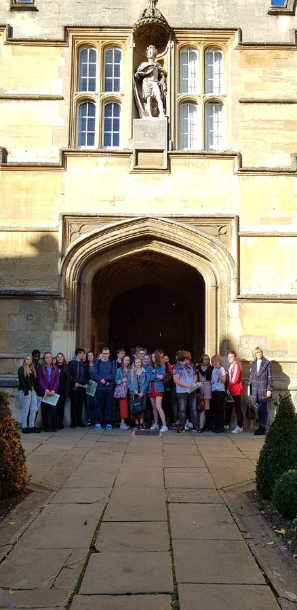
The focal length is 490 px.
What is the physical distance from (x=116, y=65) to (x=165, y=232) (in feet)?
13.3

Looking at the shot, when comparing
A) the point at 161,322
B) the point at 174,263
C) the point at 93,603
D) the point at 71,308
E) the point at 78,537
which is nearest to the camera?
the point at 93,603

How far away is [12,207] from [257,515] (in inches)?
298

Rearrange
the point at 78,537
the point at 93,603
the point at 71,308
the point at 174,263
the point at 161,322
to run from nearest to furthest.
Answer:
the point at 93,603 → the point at 78,537 → the point at 71,308 → the point at 174,263 → the point at 161,322

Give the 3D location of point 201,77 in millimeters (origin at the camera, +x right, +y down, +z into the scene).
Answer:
(1142, -4883, 10523)

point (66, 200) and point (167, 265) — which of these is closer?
point (66, 200)

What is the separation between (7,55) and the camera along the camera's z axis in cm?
1019

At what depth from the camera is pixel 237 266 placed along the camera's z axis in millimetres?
9438

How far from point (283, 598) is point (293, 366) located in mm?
6819

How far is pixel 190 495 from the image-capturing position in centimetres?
458

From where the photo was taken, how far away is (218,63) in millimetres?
10703

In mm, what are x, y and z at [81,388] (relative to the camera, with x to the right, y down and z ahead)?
(-1200, 1505, 8812)

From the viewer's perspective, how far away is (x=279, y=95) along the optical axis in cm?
1007

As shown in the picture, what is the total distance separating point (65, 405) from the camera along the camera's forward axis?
9062mm

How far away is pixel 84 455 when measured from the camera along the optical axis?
6285mm

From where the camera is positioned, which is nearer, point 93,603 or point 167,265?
point 93,603

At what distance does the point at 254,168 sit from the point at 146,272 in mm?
5198

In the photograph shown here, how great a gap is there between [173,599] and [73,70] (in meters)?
10.2

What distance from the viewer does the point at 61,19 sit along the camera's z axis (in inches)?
408

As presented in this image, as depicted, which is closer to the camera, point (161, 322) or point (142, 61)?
point (142, 61)

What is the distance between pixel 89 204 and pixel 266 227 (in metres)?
3.49

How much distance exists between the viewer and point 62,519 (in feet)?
12.8

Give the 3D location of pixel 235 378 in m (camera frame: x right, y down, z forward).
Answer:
(1.52, 1.29, 8.57)
